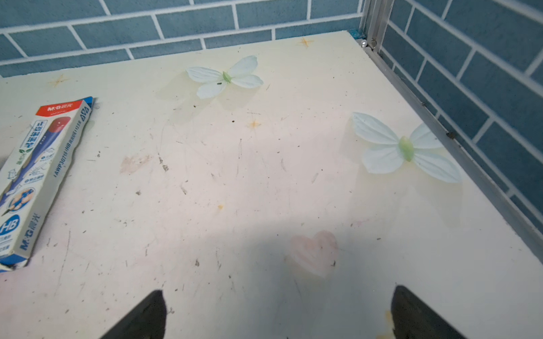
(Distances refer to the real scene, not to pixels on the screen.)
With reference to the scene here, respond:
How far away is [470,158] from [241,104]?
28.7 centimetres

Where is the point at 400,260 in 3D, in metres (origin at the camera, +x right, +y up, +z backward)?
(0.095, -0.062, -0.166)

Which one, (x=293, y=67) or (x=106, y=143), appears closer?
(x=106, y=143)

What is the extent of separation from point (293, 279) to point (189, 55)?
35.5cm

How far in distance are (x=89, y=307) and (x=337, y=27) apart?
1.534 ft

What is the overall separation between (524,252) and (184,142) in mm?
305

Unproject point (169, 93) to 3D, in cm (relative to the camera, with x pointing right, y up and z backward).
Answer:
(-13.8, 9.6, -30.9)

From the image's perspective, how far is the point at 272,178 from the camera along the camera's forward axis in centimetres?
21.6

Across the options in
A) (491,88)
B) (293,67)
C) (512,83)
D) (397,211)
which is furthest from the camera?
(293,67)

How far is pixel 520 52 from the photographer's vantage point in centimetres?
21.0

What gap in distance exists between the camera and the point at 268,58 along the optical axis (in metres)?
0.35

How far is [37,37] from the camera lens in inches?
13.98

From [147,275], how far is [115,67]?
33.3 cm

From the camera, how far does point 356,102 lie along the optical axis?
27.8 cm

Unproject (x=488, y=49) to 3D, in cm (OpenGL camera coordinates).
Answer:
(23.1, 12.1, -23.8)

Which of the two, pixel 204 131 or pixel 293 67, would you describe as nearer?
pixel 204 131

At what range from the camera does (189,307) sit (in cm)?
15.5

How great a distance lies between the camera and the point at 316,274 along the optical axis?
163 millimetres

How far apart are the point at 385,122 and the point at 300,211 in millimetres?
144

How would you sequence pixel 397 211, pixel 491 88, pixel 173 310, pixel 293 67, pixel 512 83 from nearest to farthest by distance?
pixel 173 310 < pixel 397 211 < pixel 512 83 < pixel 491 88 < pixel 293 67

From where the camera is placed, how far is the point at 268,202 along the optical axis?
200 millimetres

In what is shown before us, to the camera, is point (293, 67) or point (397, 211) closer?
point (397, 211)

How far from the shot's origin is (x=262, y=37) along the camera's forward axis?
1.280 feet
